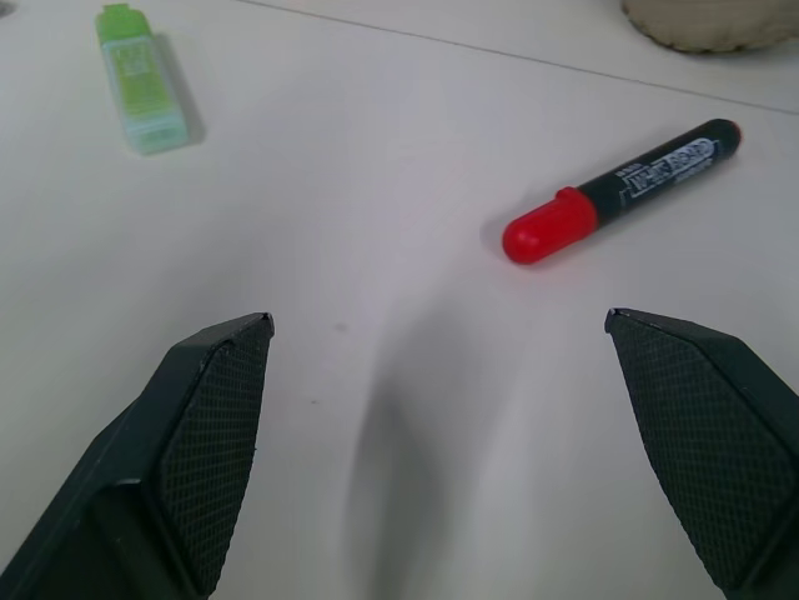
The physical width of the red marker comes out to 1.5 centimeters.
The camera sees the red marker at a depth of 16.7 centimeters.
